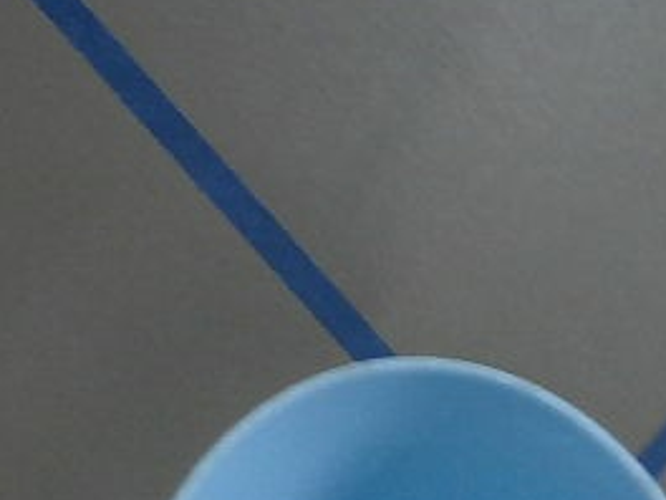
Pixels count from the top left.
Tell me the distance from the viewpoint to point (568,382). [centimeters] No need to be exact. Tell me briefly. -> In camera coordinates, point (568,382) has a depth of 36 cm.
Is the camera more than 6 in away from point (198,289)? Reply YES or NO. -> YES
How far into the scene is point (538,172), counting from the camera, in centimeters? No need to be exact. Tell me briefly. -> Point (538,172) is at a depth of 35 cm.
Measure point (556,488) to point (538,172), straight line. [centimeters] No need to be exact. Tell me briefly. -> The real-world distance between point (556,488) and point (538,172) is approximately 21 cm.
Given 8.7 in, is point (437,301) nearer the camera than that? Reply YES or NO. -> NO
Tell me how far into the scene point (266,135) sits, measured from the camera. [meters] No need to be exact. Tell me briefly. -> The distance from the camera to point (266,135) is 0.33 m.
